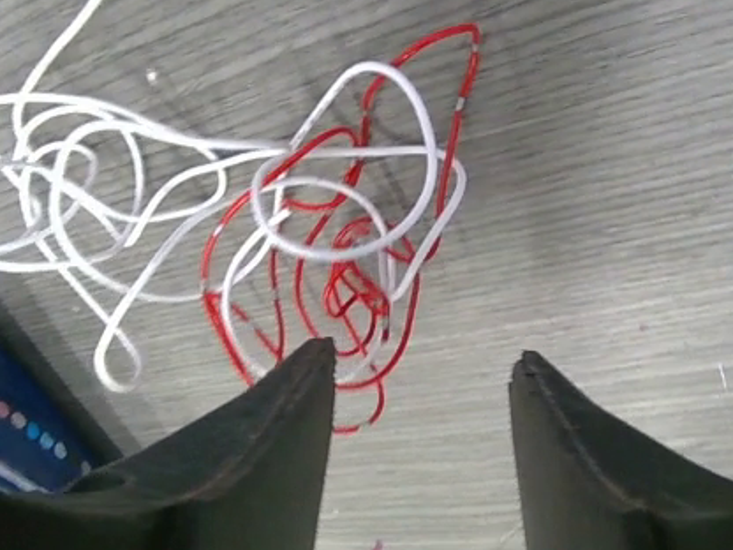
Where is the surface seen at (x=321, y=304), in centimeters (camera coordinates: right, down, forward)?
(-1.2, 0.8, 19.6)

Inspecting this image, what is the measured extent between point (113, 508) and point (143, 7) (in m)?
0.134

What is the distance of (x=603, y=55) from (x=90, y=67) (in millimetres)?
124

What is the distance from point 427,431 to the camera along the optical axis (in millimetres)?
211

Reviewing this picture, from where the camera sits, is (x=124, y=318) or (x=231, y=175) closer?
(x=231, y=175)

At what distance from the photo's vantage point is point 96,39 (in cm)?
17.3

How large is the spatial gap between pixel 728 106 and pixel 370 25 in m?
0.076

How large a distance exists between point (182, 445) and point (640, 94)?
0.360ft

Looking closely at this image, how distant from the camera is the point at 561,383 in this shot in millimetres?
118

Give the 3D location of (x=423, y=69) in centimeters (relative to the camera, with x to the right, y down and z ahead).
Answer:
(1.3, -4.5, 15.0)

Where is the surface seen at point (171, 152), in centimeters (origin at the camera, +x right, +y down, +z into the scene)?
(-5.0, -3.2, 18.4)

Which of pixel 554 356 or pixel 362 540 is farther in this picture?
pixel 362 540

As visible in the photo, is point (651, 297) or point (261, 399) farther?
point (651, 297)

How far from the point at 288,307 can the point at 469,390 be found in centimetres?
5.7

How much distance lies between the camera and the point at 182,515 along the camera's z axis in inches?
2.54

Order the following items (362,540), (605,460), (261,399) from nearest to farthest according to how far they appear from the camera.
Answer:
(605,460) < (261,399) < (362,540)

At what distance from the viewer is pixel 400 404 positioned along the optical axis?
0.683 ft

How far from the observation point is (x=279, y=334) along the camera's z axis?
20.7 cm

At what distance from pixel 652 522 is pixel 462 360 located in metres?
0.136

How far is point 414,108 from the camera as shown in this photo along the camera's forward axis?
6.09 inches

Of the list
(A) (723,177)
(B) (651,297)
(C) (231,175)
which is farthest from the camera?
(C) (231,175)

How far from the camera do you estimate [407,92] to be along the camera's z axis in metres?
0.150

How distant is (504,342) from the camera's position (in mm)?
183
